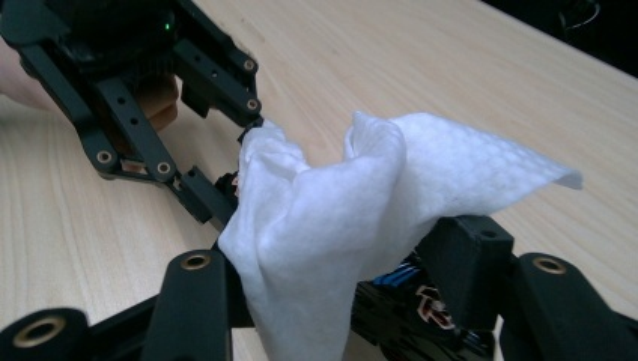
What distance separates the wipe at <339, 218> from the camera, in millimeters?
~67mm

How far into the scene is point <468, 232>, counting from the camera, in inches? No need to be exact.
~3in

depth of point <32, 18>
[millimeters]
~130mm

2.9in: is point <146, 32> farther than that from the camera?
yes

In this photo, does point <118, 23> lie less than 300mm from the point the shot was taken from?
yes

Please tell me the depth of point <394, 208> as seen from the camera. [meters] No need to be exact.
~0.08m

